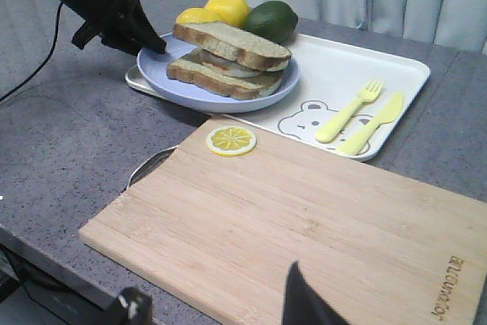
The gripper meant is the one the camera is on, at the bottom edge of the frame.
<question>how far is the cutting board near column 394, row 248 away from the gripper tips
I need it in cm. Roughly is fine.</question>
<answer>32</answer>
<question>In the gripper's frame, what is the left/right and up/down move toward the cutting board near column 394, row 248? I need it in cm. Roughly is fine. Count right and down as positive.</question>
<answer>16, 11</answer>
